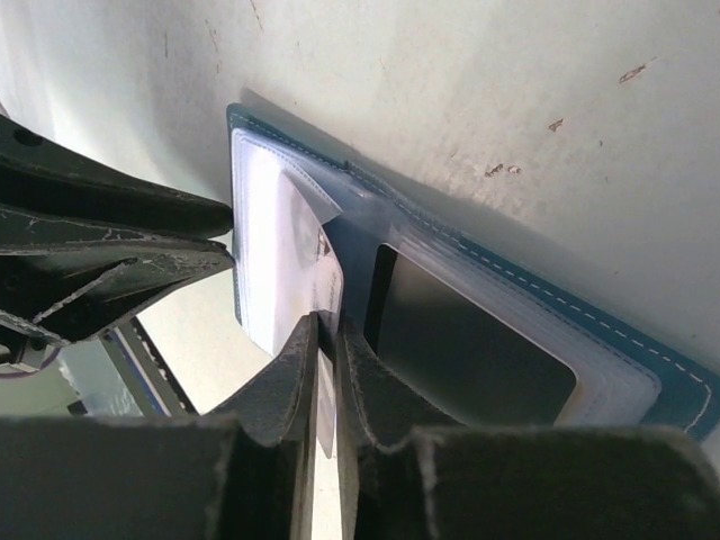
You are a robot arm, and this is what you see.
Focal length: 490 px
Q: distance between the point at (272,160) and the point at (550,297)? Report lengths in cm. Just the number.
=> 9.2
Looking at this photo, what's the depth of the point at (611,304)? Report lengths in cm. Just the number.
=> 10.0
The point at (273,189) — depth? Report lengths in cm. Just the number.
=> 15.6
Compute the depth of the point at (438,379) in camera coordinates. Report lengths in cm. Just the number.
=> 13.3
